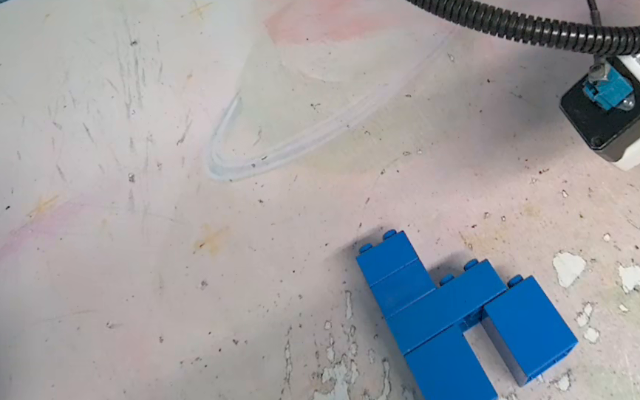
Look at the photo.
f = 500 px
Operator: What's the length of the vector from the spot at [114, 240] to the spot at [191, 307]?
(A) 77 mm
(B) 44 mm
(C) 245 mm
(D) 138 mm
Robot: A
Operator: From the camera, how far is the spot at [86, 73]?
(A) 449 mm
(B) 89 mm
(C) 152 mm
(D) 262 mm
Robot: A
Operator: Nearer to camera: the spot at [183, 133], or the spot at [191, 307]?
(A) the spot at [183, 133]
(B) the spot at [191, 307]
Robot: B
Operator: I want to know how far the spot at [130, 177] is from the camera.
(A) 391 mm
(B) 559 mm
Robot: A
